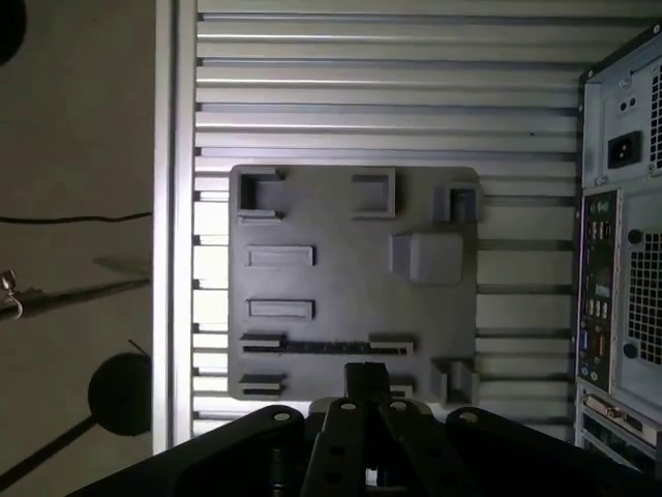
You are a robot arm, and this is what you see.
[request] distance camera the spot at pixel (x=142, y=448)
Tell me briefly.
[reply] Approximately 118.0 cm.
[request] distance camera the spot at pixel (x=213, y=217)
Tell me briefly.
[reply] Approximately 36.4 cm.
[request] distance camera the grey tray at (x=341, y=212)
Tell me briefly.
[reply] Approximately 35.5 cm.
